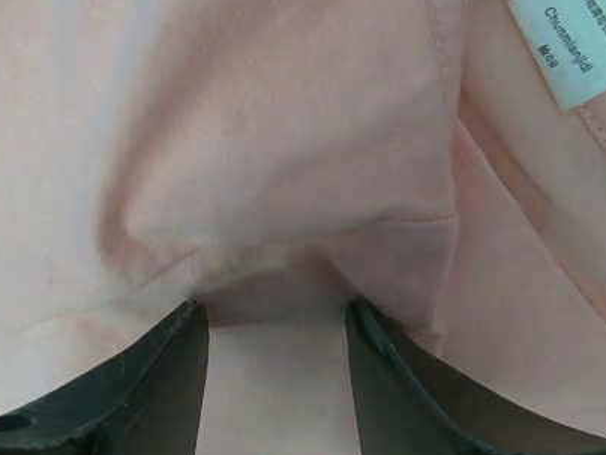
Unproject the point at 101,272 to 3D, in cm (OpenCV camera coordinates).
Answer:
(-5.6, 1.3, 16.2)

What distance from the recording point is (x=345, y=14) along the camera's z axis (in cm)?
12.8

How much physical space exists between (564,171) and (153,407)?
0.100 m

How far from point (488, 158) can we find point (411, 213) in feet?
0.071

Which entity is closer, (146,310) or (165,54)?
(165,54)

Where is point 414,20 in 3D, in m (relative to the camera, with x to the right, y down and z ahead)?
(0.023, -0.043, 0.126)

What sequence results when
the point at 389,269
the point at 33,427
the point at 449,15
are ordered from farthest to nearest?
the point at 389,269 → the point at 449,15 → the point at 33,427

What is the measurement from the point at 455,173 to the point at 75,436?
0.104 m

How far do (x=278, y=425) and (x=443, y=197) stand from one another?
0.268ft

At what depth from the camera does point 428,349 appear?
0.152 meters

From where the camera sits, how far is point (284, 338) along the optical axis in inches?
6.36

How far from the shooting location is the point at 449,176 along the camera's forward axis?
0.138m

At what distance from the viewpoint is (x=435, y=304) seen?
14.8 centimetres

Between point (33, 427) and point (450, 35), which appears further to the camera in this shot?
point (450, 35)

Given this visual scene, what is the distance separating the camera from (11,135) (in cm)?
16.3

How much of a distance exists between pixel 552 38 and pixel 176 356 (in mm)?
99

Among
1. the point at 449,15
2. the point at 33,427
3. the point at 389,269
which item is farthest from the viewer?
the point at 389,269

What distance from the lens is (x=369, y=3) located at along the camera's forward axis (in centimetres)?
12.6

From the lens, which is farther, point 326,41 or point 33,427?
point 326,41

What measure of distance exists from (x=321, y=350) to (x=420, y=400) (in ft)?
0.254

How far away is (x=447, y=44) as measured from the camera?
0.127 meters

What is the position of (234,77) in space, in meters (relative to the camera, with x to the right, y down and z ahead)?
(-0.016, -0.035, 0.137)

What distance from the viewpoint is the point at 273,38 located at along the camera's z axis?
0.133 metres
